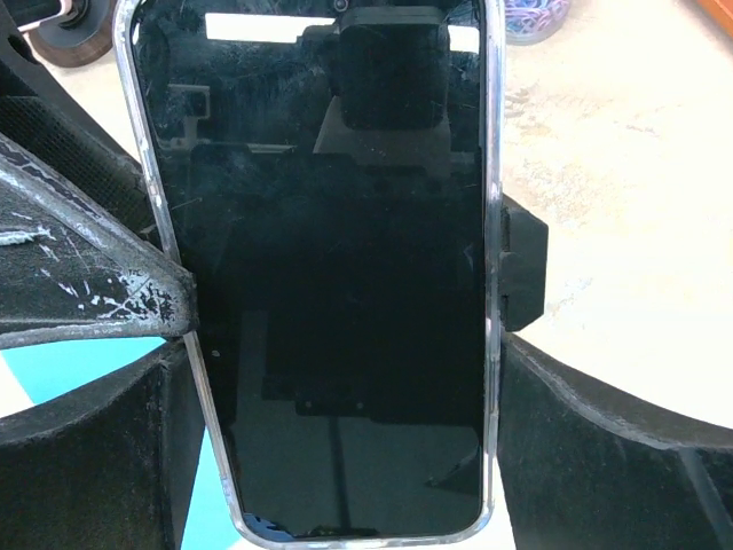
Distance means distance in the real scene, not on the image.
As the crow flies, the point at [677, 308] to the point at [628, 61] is 16.4 cm.
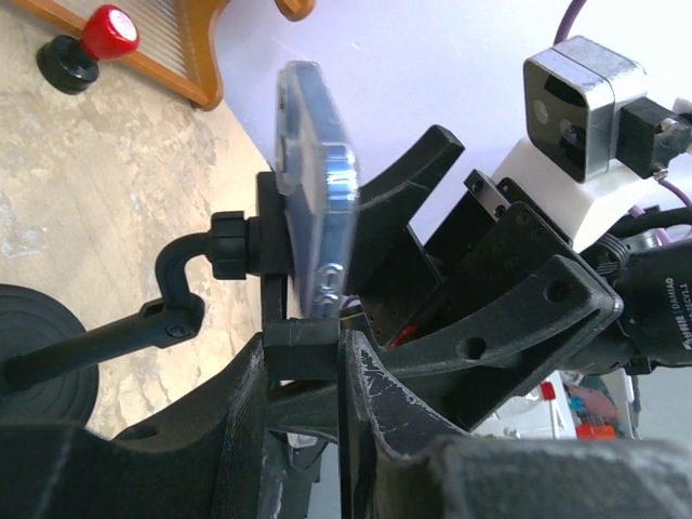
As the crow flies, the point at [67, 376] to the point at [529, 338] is 27.9 cm.
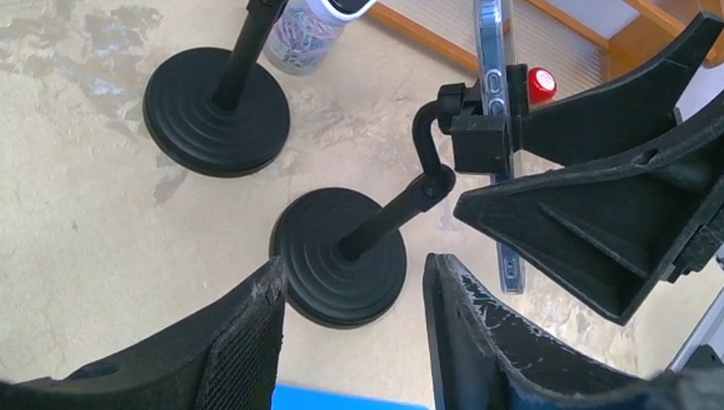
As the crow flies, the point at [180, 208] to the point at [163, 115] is 7.0 cm.
